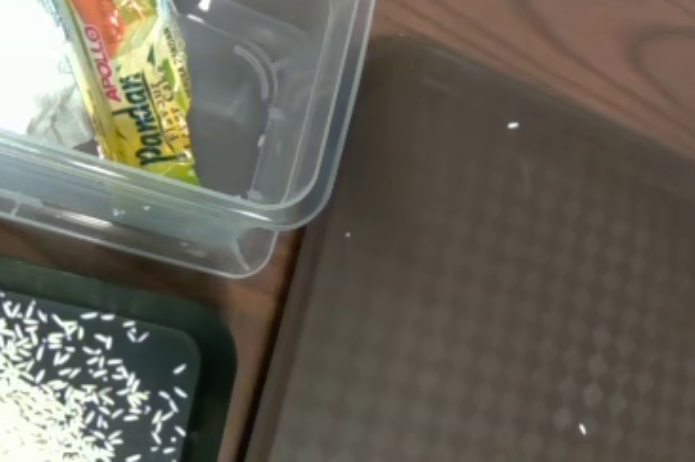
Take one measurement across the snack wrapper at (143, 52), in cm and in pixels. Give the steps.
True size ≈ 4.9 cm
Opposite edges: (77, 80), (180, 37)
Size in the image = √((180 - 77)² + (80 - 37)²) = 112 px
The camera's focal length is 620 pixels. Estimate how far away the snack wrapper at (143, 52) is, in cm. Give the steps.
Distance = focal length × true size / size in the image = 620 × 4.9 / 112 = 27.1 cm
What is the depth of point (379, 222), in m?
0.333
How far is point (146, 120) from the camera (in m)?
0.283
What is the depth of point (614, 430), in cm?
35.8
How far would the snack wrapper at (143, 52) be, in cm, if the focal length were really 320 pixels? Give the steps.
Distance = focal length × true size / size in the image = 320 × 4.9 / 112 = 14.0 cm
